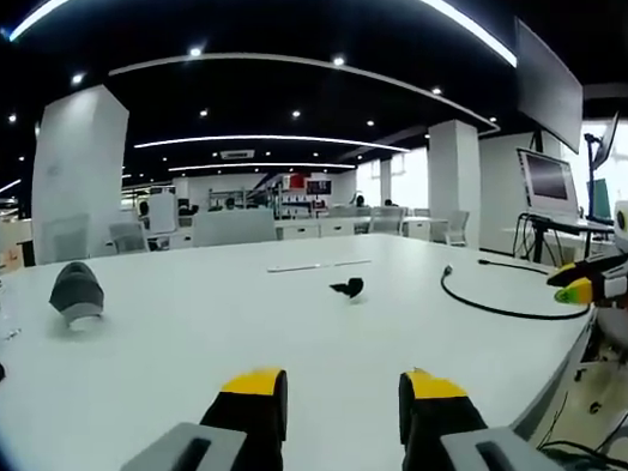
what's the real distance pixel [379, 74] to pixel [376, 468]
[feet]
around 11.7ft
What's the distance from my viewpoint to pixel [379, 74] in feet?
around 9.0ft
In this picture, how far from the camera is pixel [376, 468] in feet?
around 0.3ft
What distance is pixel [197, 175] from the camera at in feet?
around 19.8ft
